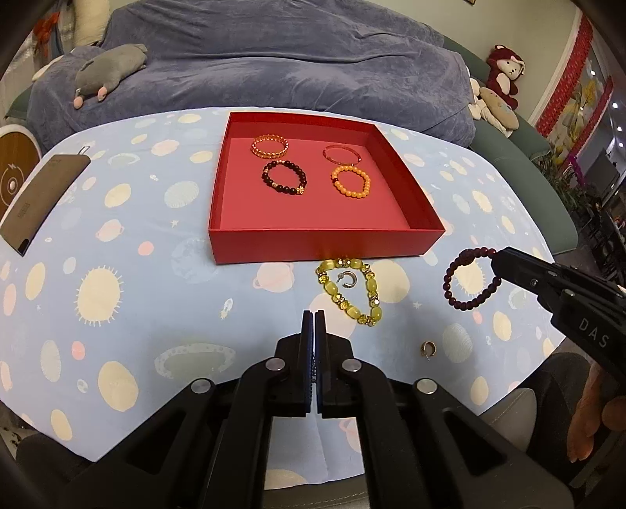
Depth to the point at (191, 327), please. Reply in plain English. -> The point at (191, 327) lies at roughly 18.4 cm from the camera.
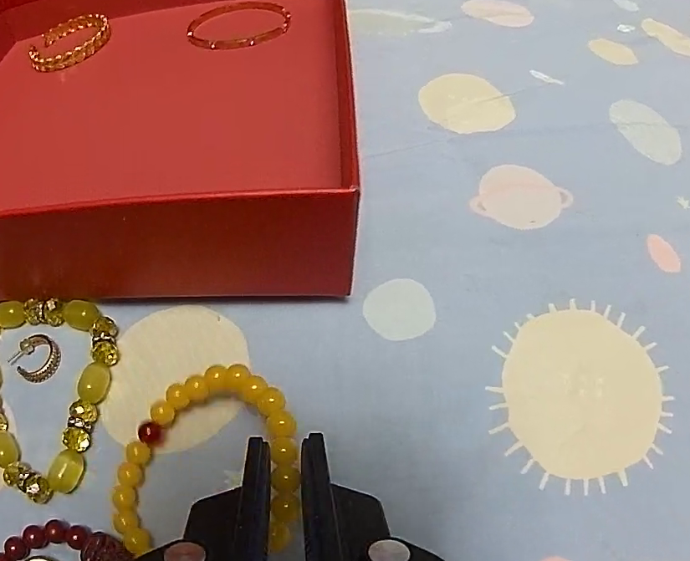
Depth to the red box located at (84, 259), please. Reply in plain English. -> The red box located at (84, 259) lies at roughly 14.9 cm from the camera.
